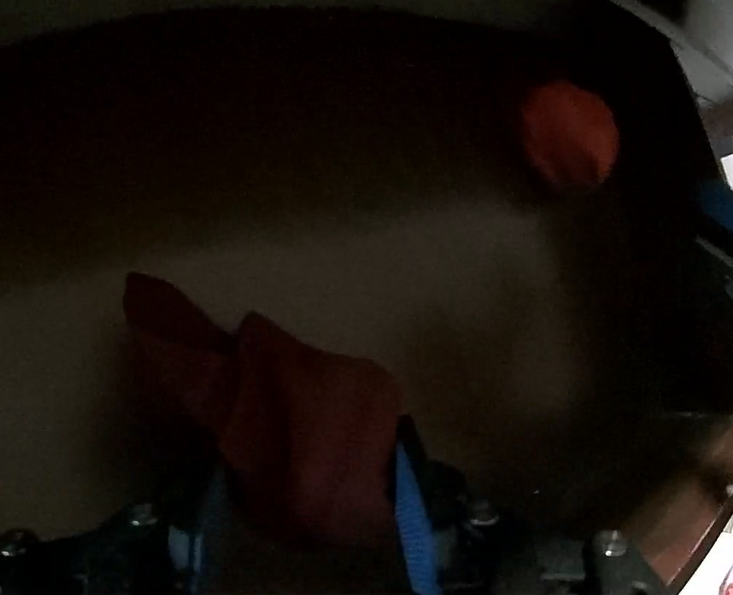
> How far from the camera would you say point <576, 556> is (centimeters)?
The camera is 7 cm from point <576, 556>.
> Tell me the distance between point <358, 430> and point <202, 515>. In centimeters, please.
Roughly 4 cm.
> point <202, 515> or point <265, 400> nearer to camera
That's point <202, 515>.
> Guess how far point <447, 507> is from the lens. In centimeters, please.
Looks like 8 cm.
